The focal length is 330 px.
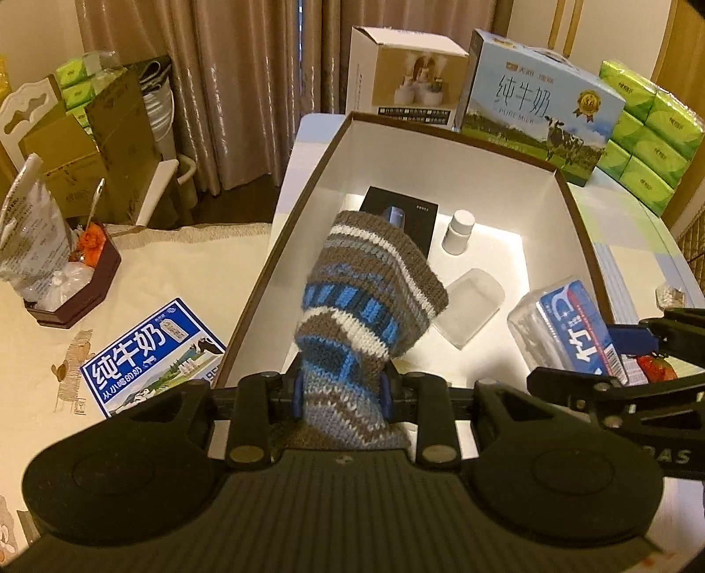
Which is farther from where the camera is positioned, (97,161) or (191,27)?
(191,27)

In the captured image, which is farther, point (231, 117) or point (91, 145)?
point (231, 117)

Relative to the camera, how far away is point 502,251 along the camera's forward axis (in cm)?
36.2

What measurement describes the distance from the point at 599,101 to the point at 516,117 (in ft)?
0.517

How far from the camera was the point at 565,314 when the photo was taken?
0.490 feet

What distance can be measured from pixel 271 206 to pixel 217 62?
0.701 meters

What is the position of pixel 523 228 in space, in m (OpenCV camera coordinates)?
(0.225, -0.064, 0.366)

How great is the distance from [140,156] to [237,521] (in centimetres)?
110.0

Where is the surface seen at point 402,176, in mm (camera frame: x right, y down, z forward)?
(66, -117, 358)

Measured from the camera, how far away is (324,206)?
0.285 m

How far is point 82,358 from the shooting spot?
50.8 cm

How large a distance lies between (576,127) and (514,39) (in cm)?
85.1

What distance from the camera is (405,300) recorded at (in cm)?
13.3

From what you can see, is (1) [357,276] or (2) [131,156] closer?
(1) [357,276]

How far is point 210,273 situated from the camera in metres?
0.649

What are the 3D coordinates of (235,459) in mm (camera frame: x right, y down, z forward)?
(-22, 37, 57)

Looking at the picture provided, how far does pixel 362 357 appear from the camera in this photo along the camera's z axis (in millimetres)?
109

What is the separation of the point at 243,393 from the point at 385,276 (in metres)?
0.072

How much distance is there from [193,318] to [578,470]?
53.3 centimetres

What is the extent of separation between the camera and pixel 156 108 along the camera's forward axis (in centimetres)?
91.8

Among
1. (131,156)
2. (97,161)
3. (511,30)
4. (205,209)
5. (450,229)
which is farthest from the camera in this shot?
(205,209)

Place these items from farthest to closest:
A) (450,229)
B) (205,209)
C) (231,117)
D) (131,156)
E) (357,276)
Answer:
(205,209) → (231,117) → (131,156) → (450,229) → (357,276)

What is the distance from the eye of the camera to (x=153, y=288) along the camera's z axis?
0.619 metres
